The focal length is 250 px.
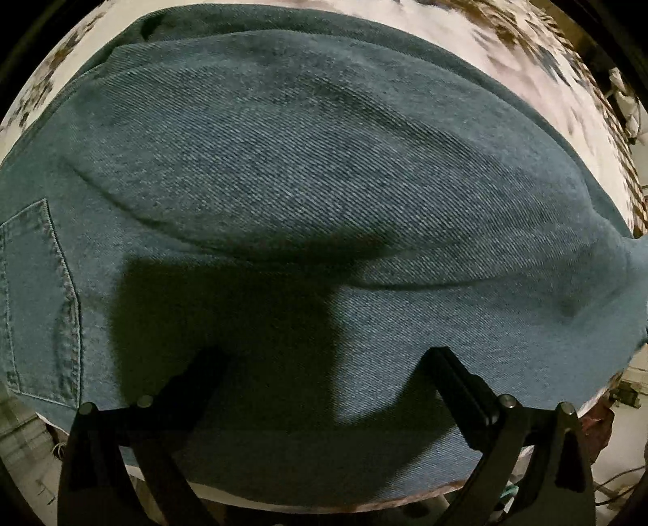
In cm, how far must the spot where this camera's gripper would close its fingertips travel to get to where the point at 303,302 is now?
5.4

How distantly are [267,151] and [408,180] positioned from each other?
0.044 m

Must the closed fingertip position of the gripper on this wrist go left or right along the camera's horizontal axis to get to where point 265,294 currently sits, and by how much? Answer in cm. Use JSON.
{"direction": "left", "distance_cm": 2.0}

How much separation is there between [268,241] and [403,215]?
0.139 feet

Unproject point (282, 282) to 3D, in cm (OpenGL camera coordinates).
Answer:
(-1.4, -0.2, -8.2)

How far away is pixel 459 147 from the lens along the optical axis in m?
0.067

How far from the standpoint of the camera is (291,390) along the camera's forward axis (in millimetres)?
84

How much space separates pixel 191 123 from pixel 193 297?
0.203ft

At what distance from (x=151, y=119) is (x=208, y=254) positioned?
2.33 inches

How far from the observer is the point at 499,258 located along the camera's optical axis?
0.078 meters

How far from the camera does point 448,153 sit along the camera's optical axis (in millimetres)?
68

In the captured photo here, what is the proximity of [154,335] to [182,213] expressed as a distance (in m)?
0.049

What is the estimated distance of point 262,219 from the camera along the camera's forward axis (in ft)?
0.233

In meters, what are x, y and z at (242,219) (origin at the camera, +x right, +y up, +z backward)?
(-0.025, 0.017, -0.071)

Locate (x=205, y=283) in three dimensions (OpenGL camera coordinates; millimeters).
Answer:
(-42, -3, -80)

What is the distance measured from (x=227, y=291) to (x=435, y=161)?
8.3 cm

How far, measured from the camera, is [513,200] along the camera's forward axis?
7.1cm

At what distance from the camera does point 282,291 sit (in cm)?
8.2

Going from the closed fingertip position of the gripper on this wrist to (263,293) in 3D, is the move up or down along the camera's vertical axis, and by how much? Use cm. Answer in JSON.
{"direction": "up", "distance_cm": 2.9}

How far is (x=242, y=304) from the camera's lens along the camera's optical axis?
0.082 metres

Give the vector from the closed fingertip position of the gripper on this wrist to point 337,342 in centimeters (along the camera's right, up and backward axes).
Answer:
(0.5, 1.1, 4.6)

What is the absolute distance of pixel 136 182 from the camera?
0.066 meters
